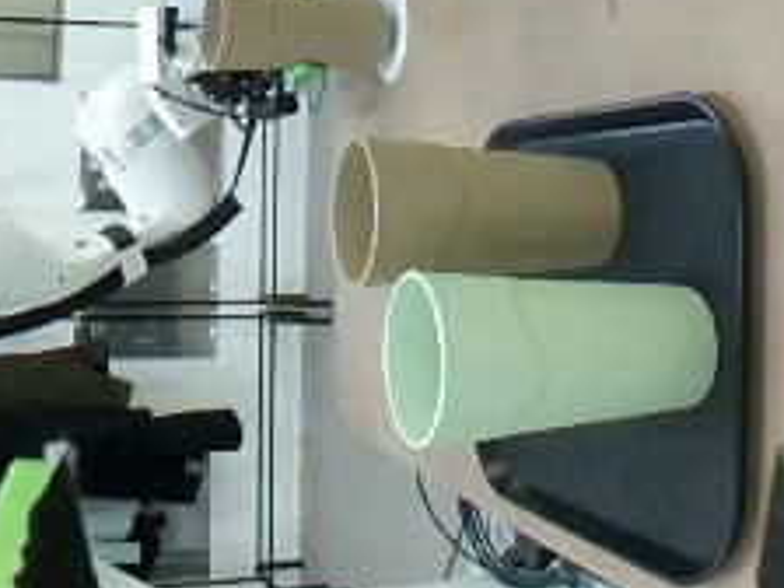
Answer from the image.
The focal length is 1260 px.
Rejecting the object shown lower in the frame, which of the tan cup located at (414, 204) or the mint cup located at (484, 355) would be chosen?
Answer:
the tan cup
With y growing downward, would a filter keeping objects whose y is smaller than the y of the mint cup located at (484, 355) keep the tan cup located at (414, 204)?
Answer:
yes
